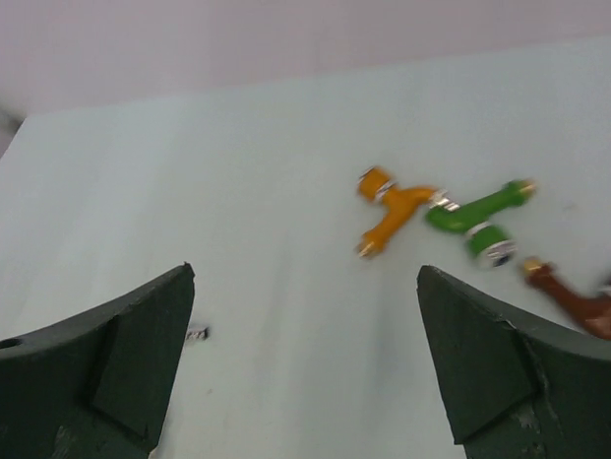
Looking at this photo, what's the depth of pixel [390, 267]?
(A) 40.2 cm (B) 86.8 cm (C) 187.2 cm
A
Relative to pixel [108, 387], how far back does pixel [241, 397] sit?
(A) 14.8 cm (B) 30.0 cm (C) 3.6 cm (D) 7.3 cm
B
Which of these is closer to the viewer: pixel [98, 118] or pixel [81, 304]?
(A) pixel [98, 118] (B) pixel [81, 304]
B
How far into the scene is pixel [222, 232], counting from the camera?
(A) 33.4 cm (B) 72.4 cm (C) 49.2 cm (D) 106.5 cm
C
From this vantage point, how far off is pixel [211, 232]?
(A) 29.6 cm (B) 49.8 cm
B
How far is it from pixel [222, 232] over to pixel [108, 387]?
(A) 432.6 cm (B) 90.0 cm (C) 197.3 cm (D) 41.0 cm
D
